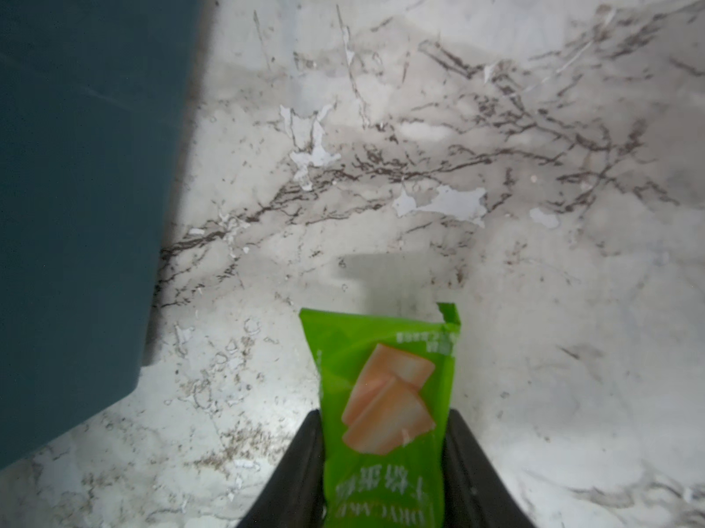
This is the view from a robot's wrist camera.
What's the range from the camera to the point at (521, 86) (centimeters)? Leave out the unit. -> 9.5
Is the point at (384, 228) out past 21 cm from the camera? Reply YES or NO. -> NO.
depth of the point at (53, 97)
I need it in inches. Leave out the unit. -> 2.9
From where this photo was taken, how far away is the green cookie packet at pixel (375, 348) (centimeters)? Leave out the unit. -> 8.9
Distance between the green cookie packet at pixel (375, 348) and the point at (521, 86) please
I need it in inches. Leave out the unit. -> 3.7
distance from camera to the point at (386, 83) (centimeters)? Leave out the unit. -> 10.4
